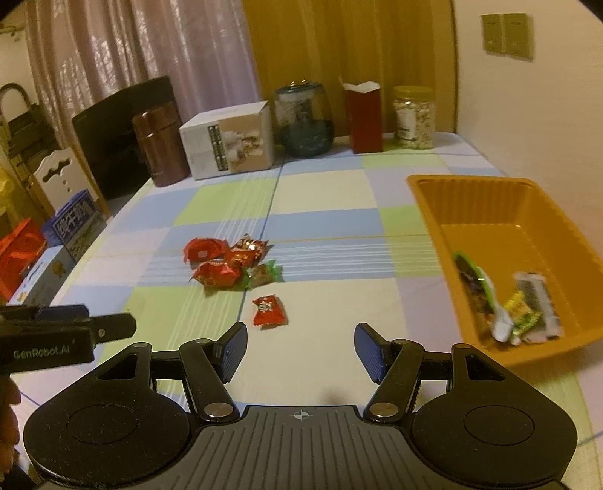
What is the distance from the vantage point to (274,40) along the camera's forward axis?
520mm

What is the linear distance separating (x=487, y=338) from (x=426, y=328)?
2.47 inches

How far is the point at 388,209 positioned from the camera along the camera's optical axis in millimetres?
411

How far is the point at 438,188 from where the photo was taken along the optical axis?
33.5 centimetres

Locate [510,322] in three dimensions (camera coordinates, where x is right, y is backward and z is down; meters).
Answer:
(0.201, -0.210, 0.058)

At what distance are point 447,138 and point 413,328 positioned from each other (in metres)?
0.583

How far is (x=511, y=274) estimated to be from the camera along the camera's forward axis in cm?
27.3

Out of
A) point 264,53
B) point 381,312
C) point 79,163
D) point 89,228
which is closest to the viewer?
point 381,312

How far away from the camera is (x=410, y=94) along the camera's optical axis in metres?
0.498

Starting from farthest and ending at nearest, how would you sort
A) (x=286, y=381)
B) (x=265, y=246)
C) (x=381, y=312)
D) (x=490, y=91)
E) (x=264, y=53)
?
1. (x=264, y=53)
2. (x=490, y=91)
3. (x=265, y=246)
4. (x=381, y=312)
5. (x=286, y=381)

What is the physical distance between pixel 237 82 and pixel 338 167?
3.780 ft

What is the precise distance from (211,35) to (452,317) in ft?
5.438

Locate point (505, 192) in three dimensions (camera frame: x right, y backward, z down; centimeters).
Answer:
(29.4, -31.7, -9.7)

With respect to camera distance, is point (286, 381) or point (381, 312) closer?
point (286, 381)

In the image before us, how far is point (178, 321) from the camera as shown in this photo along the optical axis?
0.308 m

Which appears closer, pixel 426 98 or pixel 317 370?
pixel 317 370

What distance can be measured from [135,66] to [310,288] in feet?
5.602

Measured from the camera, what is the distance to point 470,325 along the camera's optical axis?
0.563ft

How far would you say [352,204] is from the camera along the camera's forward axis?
436 mm

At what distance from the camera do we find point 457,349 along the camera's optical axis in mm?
80

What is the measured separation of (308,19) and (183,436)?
74.2 centimetres

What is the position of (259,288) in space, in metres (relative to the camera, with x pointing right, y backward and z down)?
(-0.047, -0.330, 0.032)
